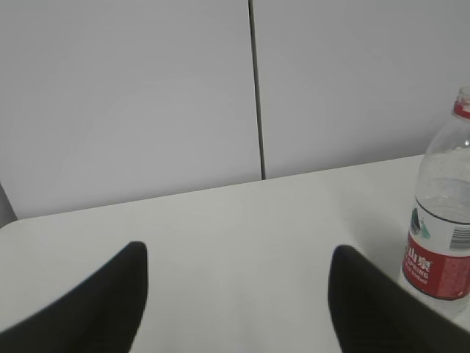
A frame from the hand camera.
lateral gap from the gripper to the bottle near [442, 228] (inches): 6.4 right
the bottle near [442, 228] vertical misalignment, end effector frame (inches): 3.0 down
